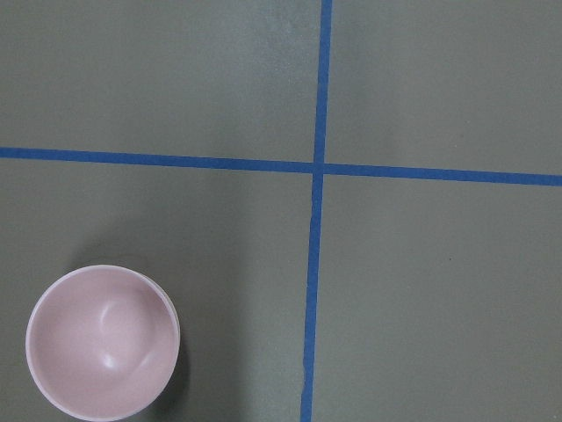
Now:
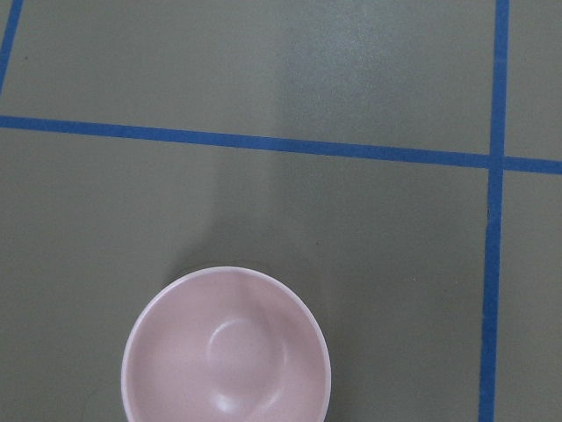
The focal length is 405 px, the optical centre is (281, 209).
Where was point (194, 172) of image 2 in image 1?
[82, 185]
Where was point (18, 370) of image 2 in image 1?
out of view
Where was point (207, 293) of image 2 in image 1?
[90, 283]
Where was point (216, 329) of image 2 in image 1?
[106, 308]
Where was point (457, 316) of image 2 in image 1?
[288, 286]
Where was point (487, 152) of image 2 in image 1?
[311, 160]
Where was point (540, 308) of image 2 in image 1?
[348, 277]
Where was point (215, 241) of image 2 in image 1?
[103, 240]
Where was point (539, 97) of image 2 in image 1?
[351, 115]
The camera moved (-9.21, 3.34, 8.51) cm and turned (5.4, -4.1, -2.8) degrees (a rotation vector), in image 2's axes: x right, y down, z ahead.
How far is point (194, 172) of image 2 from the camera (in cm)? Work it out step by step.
Match in image 1: (82, 185)
Lens distortion: small
Without the rotation = (82, 185) rotated by (-5.4, 4.1, 2.8) degrees = (118, 215)
Shift in x = 118 - 194 = -76 px
Pixels from centre = 118 - 281 = -163 px
Depth = (focal length × move right - pixels from centre × move ahead) / shift = (405 × (-9.21) - (-163) × 8.51) / (-76) = (-3730.05 - (-1387.13)) / (-76) = -2342.92 / (-76) = 30.8 cm
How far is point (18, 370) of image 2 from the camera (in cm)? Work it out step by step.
Match in image 1: out of view, so can't triangulate
Depth ≈ 29.7 cm
